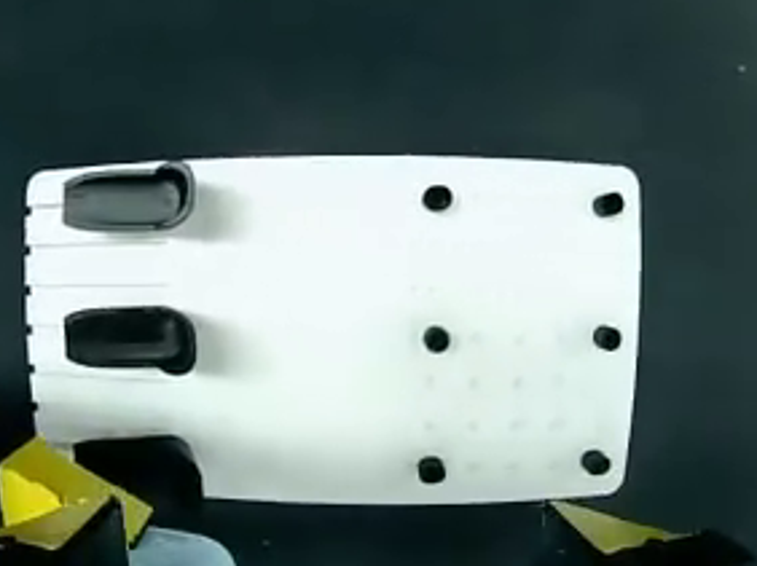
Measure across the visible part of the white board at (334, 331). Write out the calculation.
Real span ≈ 15.6 cm
Edge pixels: (334, 159), (334, 500)
Apparent span = 500 - 159 = 341 px
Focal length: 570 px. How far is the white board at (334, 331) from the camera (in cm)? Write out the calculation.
Depth = focal length · real span / apparent span = 570 · 15.6 / 341 = 26.1 cm
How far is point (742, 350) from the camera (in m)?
0.242
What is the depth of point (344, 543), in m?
0.262
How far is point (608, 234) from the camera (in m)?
0.238
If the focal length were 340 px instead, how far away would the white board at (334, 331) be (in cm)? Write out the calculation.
Depth = focal length · real span / apparent span = 340 · 15.6 / 341 = 15.6 cm
